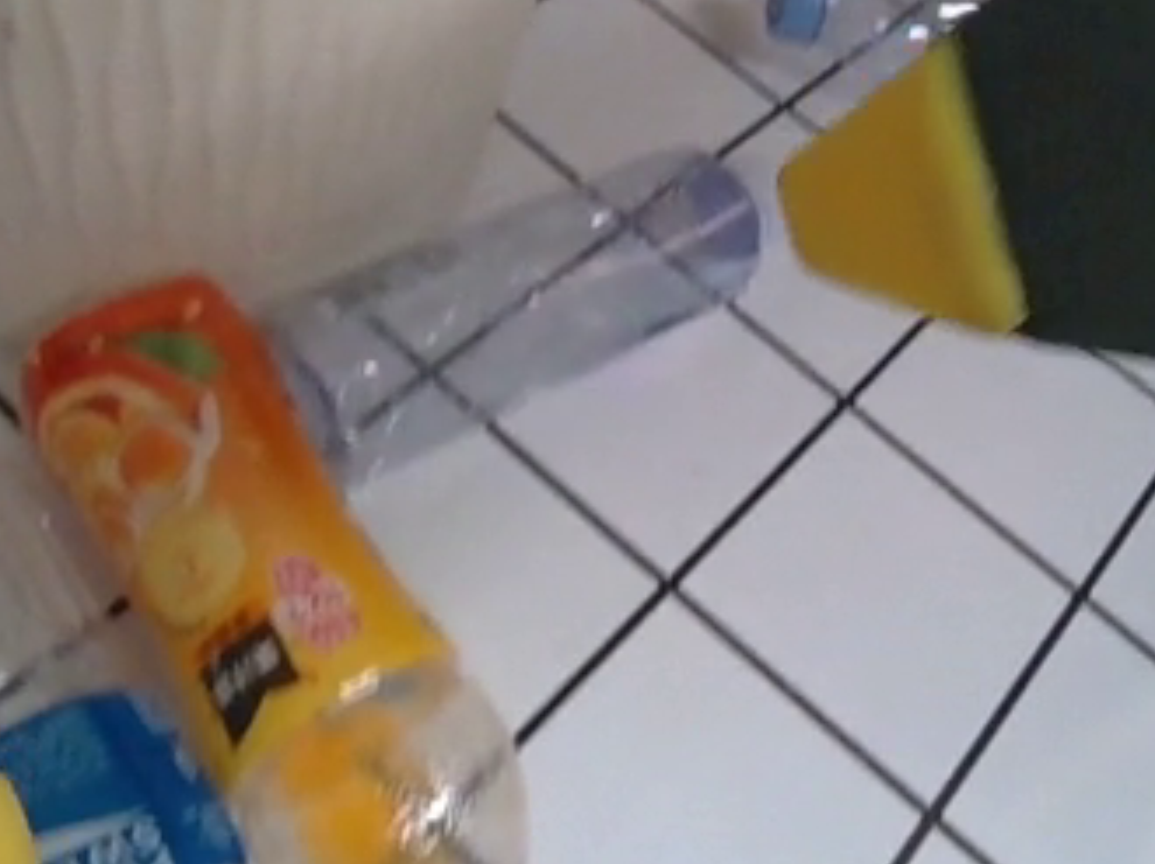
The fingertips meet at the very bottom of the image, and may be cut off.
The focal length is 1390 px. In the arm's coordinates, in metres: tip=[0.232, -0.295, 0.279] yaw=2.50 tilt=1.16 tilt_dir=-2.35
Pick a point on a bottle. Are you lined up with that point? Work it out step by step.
Bottle: at (362, 760)
Spot straight below the gripper: below the picture
Gap right in the picture ≈ -0.013 m
Gap up in the picture ≈ 0.089 m
Picture right, in the arm's axes = (cos(yaw), sin(yaw)) = (cos(2.50), sin(2.50)) = (-0.801, 0.598)
Picture up, in the arm's axes = (-sin(yaw), cos(yaw)) = (-0.598, -0.801)
Move = gap right × picture right + gap up × picture up = -0.013 × (-0.801, 0.598) + 0.089 × (-0.598, -0.801) = (-0.043, -0.079) m
Target = tip + move = (0.232, -0.295) + (-0.043, -0.079) = (0.189, -0.374) m
Distance to move = √((-0.043)² + (-0.079)²) = 0.090 m
Lined up (within 0.02 m)? 0.090 ≥ 0.02, so no
